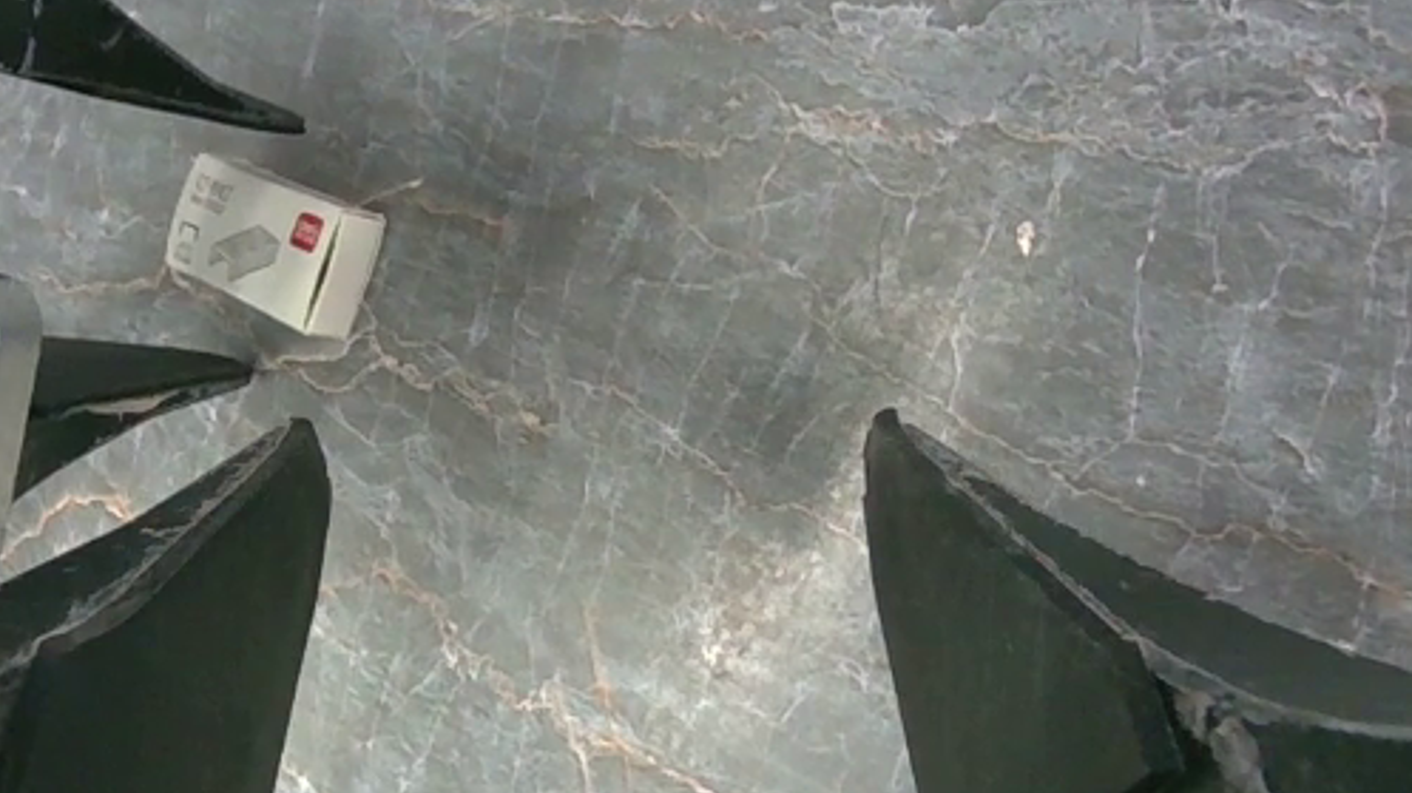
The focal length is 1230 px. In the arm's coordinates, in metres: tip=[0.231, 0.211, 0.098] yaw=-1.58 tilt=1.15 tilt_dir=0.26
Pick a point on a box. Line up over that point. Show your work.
Box: at (279, 248)
Going straight down, the gripper lands at: (851, 481)
Gap right in the image ≈ -0.132 m
Gap up in the image ≈ 0.057 m
Image right, in the arm's axes = (cos(yaw), sin(yaw)) = (cos(-1.58), sin(-1.58)) = (-0.009, -1.000)
Image up, in the arm's axes = (-sin(yaw), cos(yaw)) = (1.000, -0.009)
Move = gap right × image right + gap up × image up = -0.132 × (-0.009, -1.000) + 0.057 × (1.000, -0.009) = (0.058, 0.131) m
Goal = tip + move = (0.231, 0.211) + (0.058, 0.131) = (0.289, 0.342) m
Distance to move = √(0.058² + 0.131²) = 0.143 m
Already lined up (within 0.02 m)? 0.143 ≥ 0.02, so no
